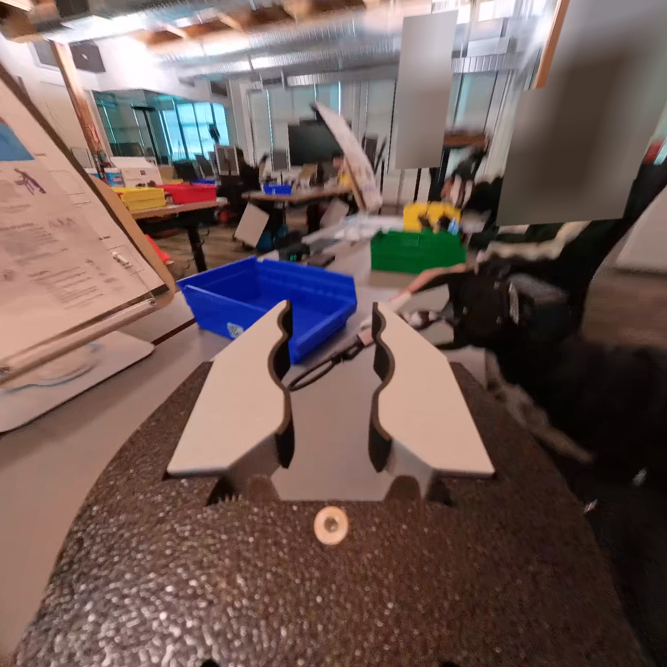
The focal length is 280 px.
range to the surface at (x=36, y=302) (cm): 35
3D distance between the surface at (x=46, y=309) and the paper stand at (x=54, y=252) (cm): 8
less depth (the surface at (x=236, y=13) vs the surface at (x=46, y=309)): surface at (x=46, y=309)
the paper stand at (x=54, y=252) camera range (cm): 38
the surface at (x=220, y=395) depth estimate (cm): 8
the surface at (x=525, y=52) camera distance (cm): 435
